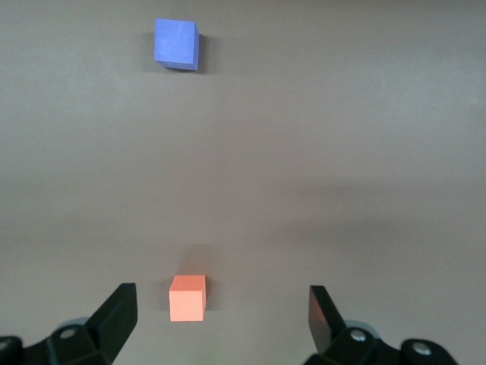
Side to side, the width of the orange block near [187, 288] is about 0.065 meters.
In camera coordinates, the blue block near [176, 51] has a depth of 0.450 meters.
